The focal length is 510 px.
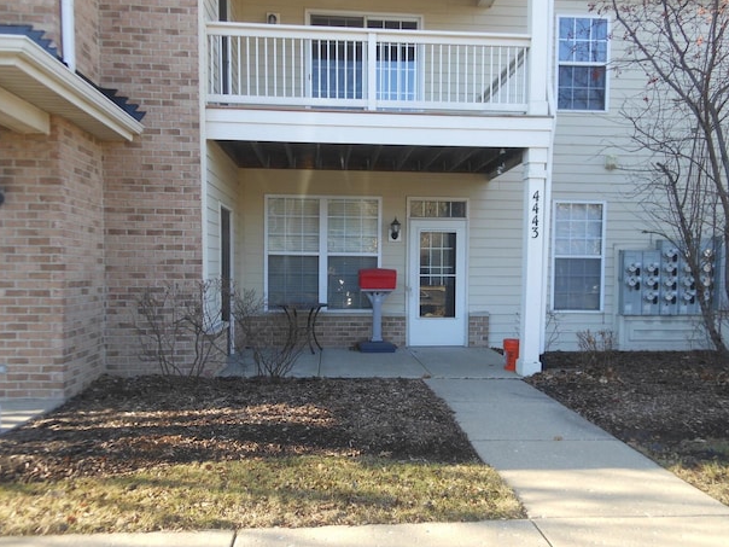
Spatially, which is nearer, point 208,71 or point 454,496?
point 454,496

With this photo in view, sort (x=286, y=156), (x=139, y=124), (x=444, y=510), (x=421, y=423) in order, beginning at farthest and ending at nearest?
(x=286, y=156)
(x=139, y=124)
(x=421, y=423)
(x=444, y=510)

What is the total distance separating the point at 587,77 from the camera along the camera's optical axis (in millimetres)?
8598

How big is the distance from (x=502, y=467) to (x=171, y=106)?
5.28 metres

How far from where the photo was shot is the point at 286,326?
8.35 metres

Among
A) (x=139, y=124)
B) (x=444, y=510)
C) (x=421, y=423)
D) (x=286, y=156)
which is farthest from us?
(x=286, y=156)

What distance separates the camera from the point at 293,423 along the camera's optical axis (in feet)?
15.3

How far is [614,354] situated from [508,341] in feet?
8.09

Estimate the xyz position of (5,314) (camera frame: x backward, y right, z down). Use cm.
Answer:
(-509, -353, 40)

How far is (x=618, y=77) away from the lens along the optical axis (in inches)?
336

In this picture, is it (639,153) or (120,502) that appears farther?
(639,153)

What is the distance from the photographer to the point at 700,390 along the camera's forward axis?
19.8 ft

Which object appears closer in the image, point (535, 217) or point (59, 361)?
point (59, 361)

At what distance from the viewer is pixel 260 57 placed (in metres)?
8.27

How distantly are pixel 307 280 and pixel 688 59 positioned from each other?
21.7 ft

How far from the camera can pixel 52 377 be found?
5.11m

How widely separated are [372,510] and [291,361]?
3655 mm

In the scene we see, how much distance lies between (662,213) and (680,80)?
2215mm

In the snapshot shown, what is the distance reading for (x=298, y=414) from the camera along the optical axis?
4884mm

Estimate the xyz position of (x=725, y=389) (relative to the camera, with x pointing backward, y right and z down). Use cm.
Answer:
(-605, 432, 138)

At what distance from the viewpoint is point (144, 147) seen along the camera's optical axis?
20.0 feet

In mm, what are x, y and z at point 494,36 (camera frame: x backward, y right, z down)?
(-6396, 1640, -2987)

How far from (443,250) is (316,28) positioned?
162 inches
